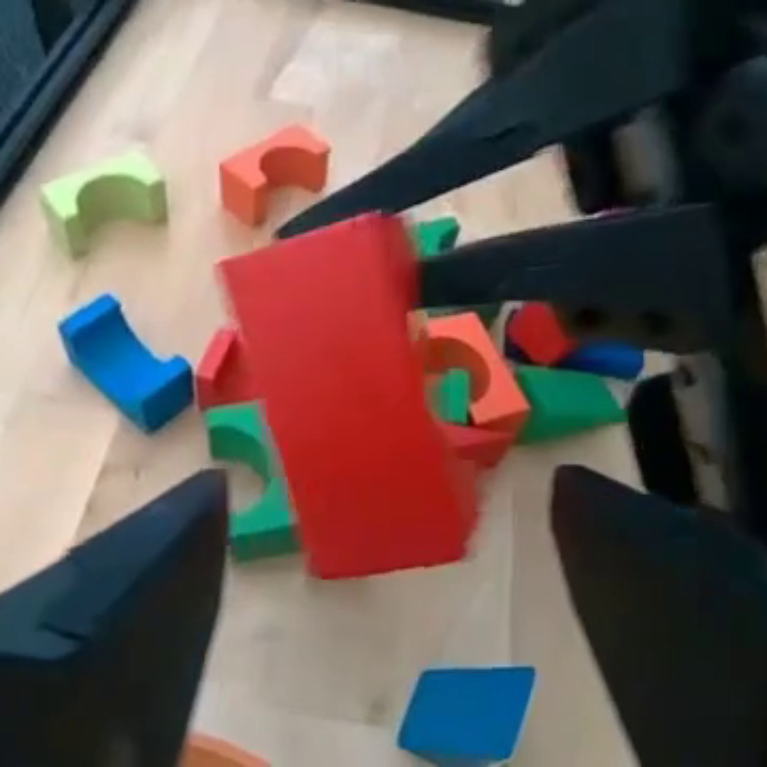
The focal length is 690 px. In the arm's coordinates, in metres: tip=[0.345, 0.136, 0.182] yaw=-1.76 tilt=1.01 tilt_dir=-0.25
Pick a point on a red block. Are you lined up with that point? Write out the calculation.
Red block: at (354, 405)
Where the gripper would land if lowered vertically: (378, 547)
Gap right in the image ≈ -0.005 m
Gap up in the image ≈ 0.017 m
Image right, in the arm's axes = (cos(yaw), sin(yaw)) = (cos(-1.76), sin(-1.76)) = (-0.188, -0.982)
Image up, in the arm's axes = (-sin(yaw), cos(yaw)) = (0.982, -0.188)
Move = gap right × image right + gap up × image up = -0.005 × (-0.188, -0.982) + 0.017 × (0.982, -0.188) = (0.018, 0.002) m
Target = tip + move = (0.345, 0.136) + (0.018, 0.002) = (0.363, 0.138) m
Length of the move = √(0.018² + 0.002²) = 0.018 m
Lined up (within 0.02 m)? 0.018 < 0.02, so yes
